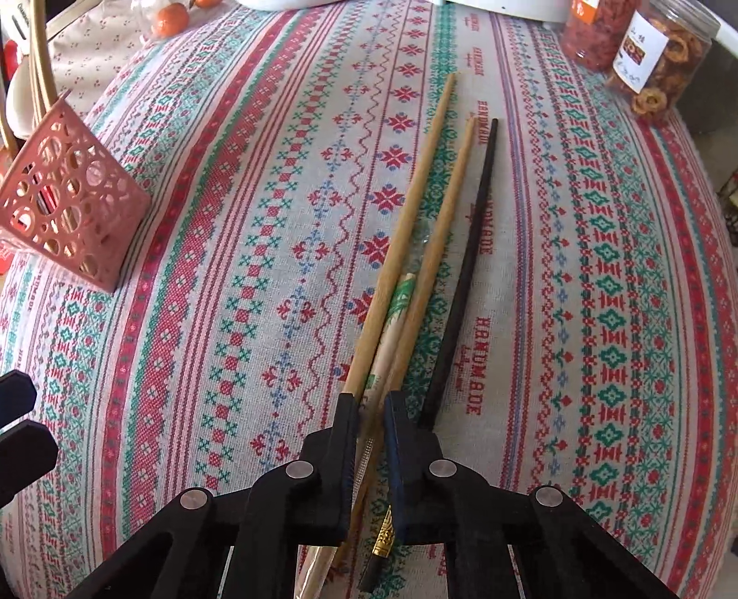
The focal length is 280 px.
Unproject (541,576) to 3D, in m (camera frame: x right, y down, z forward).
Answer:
(0.035, 0.054, 0.046)

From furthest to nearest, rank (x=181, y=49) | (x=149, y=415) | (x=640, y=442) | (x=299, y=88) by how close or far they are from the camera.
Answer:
(x=181, y=49)
(x=299, y=88)
(x=149, y=415)
(x=640, y=442)

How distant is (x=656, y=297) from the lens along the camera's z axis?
0.441 feet

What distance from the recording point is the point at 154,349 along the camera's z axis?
150mm

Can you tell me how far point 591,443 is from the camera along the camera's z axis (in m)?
0.120

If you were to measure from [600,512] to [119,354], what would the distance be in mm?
258

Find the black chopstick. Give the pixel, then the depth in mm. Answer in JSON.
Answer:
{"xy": [466, 272], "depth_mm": 147}

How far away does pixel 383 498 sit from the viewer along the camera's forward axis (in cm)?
12.3

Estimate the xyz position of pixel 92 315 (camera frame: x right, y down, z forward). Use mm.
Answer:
(-174, 3, 160)

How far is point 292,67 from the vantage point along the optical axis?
203 mm

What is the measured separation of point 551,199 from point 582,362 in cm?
8.7

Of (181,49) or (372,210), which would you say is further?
(181,49)

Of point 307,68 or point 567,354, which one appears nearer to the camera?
point 567,354

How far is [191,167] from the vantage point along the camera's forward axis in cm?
18.1

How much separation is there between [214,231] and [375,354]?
0.109 m

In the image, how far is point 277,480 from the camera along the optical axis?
2.88 inches

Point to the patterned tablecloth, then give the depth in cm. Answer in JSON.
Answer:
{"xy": [231, 276], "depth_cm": 15.7}

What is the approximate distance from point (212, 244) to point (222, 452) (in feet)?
0.342

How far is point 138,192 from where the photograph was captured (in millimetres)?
166
